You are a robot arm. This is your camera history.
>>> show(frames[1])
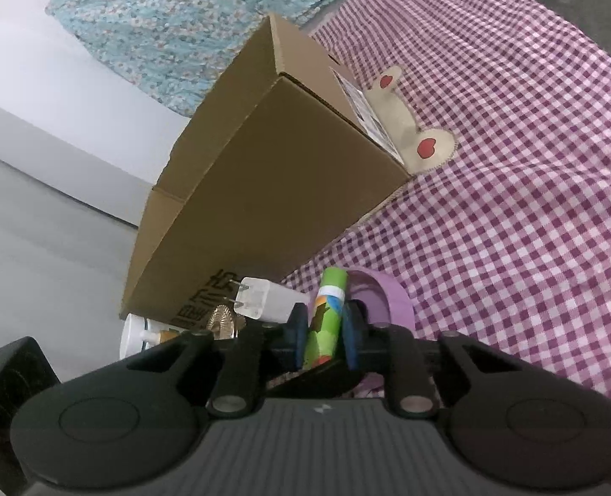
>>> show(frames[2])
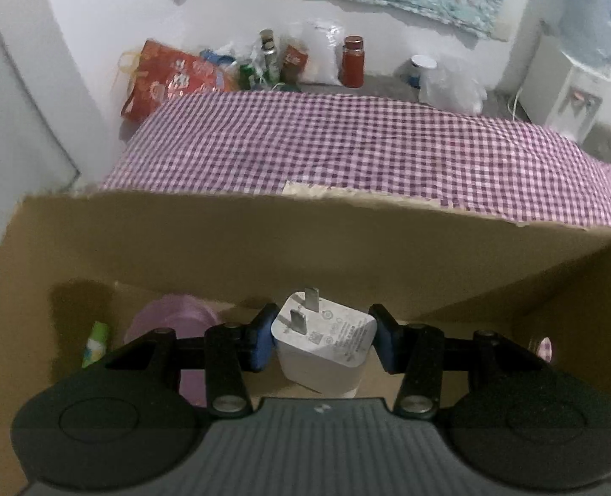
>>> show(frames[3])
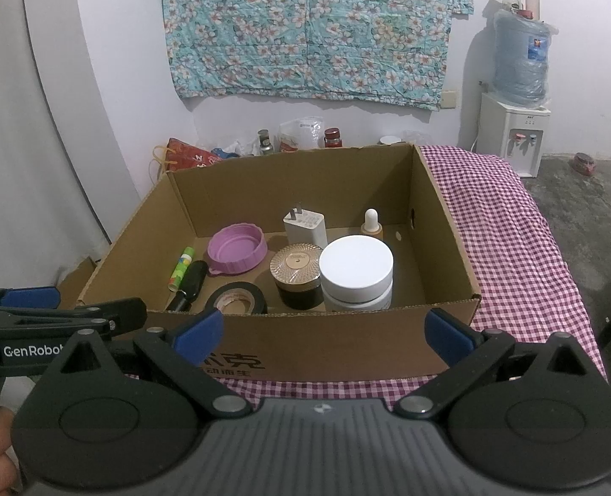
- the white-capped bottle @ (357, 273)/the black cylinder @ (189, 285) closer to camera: the white-capped bottle
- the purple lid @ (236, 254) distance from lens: 35.6cm
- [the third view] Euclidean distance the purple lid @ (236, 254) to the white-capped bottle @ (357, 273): 19.9cm
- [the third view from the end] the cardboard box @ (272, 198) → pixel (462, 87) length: 15.9cm
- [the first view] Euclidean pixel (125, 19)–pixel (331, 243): 152.2cm
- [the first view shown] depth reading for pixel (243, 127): 15.4cm
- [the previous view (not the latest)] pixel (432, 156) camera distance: 23.8cm
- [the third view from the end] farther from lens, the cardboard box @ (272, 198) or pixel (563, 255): the cardboard box @ (272, 198)
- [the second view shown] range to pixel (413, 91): 106.7cm
